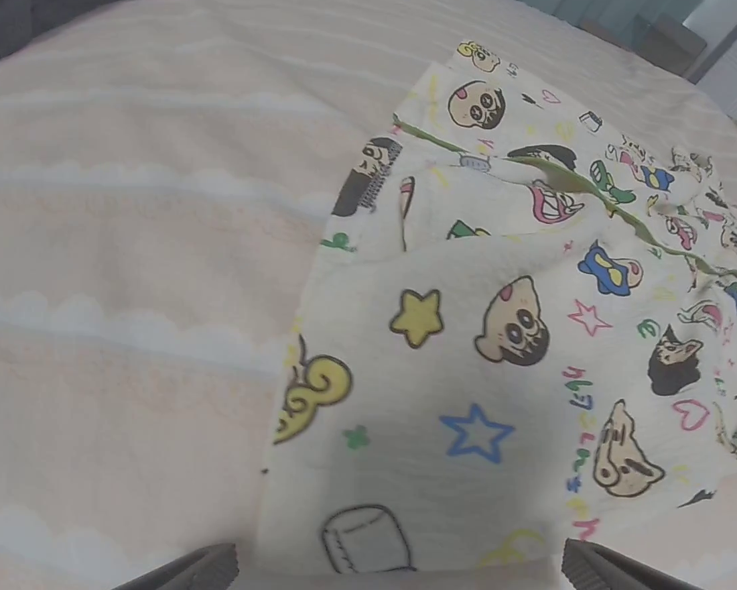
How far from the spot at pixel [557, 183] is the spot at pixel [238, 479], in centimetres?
I get 24.1 centimetres.
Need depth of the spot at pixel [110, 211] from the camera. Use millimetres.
Roughly 138 millimetres.
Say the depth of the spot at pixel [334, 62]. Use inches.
It's roughly 9.9 inches from the lens.
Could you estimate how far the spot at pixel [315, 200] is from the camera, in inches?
Maybe 6.4 inches.
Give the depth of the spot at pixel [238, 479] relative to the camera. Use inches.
Depth: 3.6 inches.
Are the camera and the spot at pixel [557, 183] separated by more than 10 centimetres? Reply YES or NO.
YES.
